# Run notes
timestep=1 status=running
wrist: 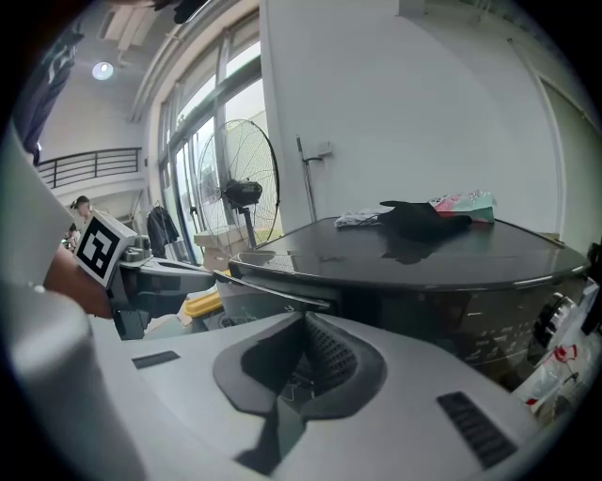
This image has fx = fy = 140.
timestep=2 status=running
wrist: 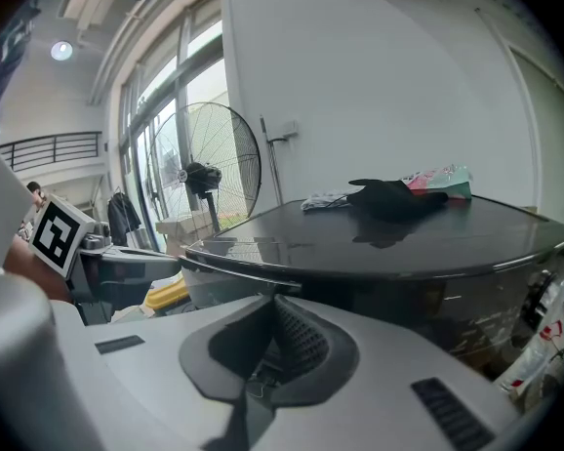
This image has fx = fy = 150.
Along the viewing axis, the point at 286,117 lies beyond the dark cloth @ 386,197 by 56.6cm.
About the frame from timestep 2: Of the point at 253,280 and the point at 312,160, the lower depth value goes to the point at 253,280.
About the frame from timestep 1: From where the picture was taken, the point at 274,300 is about 13.4cm away.
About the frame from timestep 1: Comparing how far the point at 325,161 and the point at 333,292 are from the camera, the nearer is the point at 333,292.
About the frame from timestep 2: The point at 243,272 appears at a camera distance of 13.9cm.
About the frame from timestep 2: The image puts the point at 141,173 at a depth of 193.0cm.
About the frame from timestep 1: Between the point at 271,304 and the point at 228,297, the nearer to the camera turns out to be the point at 271,304.
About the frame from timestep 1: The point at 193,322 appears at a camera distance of 58.6cm.
